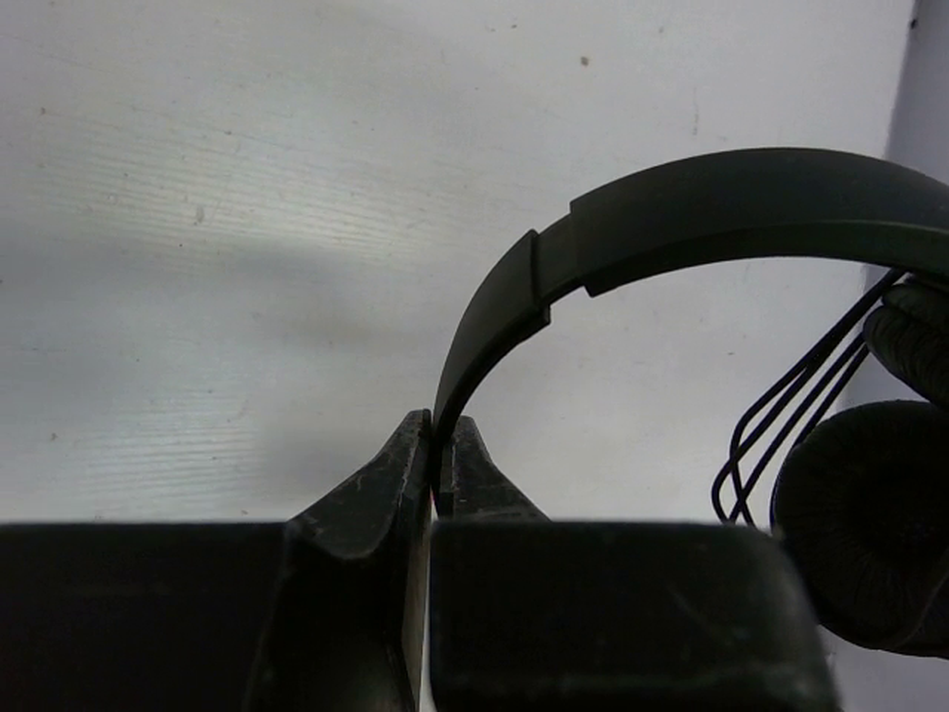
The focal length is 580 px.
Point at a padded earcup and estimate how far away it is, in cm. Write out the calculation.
Location: (862, 490)
Edges: (860, 407), (860, 643)
Size in the image = 643 − 407 = 236 px
Actual size ≈ 6.9 cm
Depth = focal length × actual size ÷ size in the image = 580 × 6.9 ÷ 236 = 17.0 cm
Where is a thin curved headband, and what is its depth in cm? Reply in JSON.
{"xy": [759, 200], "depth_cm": 8.4}
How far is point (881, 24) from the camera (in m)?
0.52
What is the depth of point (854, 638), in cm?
16.9
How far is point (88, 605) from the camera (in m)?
0.03
